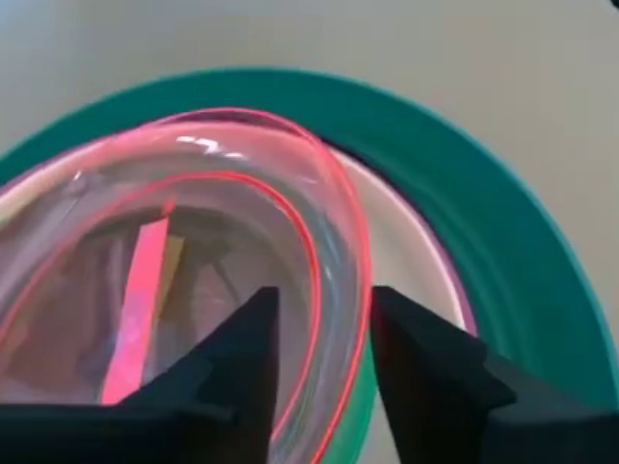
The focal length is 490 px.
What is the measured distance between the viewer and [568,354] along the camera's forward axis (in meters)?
0.163

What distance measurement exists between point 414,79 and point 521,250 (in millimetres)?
126

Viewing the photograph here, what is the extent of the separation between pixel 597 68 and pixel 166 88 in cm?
22.6

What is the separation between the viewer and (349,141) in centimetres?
22.1

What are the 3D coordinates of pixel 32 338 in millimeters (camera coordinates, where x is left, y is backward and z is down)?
(101, -173, 39)

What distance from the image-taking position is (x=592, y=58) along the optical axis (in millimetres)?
273

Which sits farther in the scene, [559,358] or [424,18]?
[424,18]

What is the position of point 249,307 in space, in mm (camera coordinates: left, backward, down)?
(11, -92, 14)

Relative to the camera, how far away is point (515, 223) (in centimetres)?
19.1

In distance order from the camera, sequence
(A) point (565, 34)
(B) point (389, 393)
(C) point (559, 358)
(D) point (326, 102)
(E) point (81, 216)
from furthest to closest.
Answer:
(A) point (565, 34) > (D) point (326, 102) > (E) point (81, 216) > (C) point (559, 358) > (B) point (389, 393)

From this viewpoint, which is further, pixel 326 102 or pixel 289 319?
pixel 326 102

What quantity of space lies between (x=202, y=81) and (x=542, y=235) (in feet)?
0.506

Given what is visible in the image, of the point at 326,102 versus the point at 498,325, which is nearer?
the point at 498,325

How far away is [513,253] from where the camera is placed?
188 mm

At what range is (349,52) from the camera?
0.287 metres

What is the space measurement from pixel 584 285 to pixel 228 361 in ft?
0.473

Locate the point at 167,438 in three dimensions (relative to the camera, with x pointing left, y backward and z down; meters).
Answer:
(0.010, -0.035, 0.015)

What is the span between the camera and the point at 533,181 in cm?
23.6

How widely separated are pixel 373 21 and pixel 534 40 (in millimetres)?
92

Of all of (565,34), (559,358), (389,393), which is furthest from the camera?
(565,34)

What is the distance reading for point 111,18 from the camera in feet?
1.041

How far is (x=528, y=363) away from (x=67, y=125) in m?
0.202

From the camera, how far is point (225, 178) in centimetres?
19.8
